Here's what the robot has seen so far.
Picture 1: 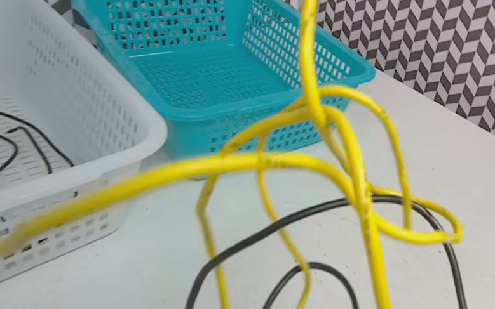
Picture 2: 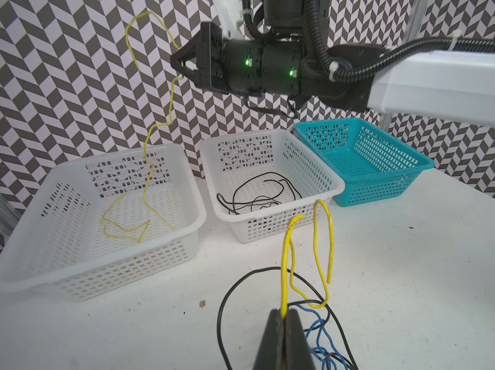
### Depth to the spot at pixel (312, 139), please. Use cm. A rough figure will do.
71

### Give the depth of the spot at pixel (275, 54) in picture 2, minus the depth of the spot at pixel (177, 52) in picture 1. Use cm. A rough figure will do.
-48

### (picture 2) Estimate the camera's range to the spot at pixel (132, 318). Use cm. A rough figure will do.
35

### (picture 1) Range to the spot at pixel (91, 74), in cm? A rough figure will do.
48

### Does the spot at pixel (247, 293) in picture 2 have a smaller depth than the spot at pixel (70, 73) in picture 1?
Yes.

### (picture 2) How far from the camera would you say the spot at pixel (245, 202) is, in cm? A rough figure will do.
54

